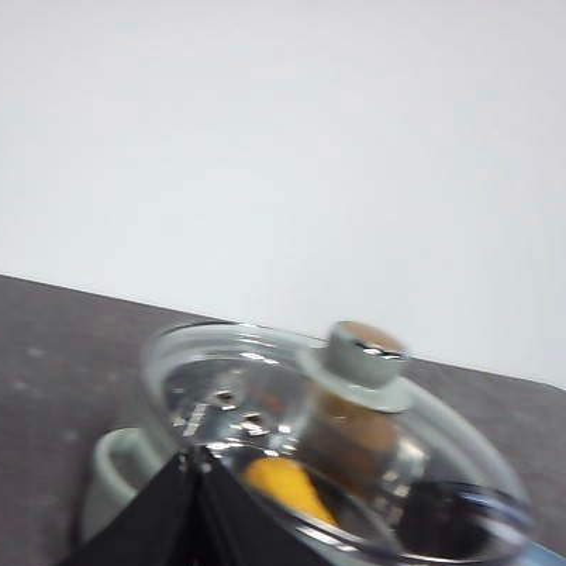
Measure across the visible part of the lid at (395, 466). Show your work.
Real size ≈ 23.1 cm
Endpoints: (185, 327), (519, 549)
Size in pixels = √((519 − 185)² + (549 − 327)²) = 401 px
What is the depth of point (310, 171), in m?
0.846
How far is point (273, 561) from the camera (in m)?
0.085
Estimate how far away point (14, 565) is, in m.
0.385
